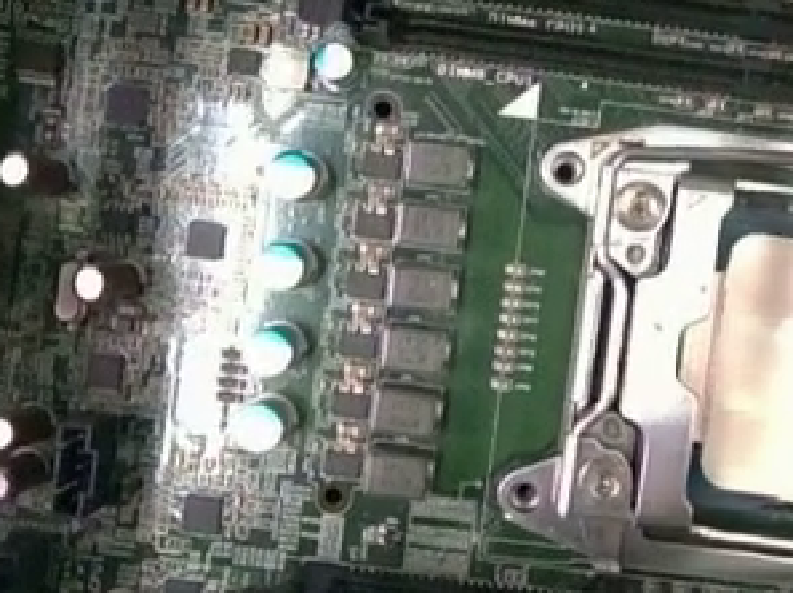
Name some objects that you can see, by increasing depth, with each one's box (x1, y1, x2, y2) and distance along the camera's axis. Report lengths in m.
silver cylindrical capacitor: [72, 262, 144, 307], 0.168 m
silver cylindrical capacitor: [246, 321, 310, 379], 0.172 m
silver cylindrical capacitor: [227, 395, 296, 454], 0.172 m
silver cylindrical capacitor: [256, 240, 320, 291], 0.172 m
silver cylindrical capacitor: [264, 147, 328, 203], 0.172 m

